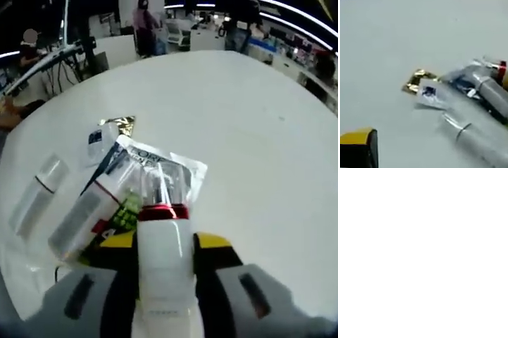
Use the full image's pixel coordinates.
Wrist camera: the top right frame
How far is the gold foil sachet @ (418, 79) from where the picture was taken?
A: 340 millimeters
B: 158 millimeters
A

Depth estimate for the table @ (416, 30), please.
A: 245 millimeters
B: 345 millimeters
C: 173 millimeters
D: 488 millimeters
D

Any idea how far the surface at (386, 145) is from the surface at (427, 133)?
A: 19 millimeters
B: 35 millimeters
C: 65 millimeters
C

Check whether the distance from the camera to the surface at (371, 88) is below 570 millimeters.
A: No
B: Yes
B

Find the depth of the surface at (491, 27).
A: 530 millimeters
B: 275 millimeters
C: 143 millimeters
A

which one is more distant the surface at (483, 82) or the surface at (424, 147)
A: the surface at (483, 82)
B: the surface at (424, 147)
A

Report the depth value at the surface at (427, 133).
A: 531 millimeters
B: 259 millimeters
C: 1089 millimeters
B

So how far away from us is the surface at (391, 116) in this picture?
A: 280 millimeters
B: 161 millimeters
A

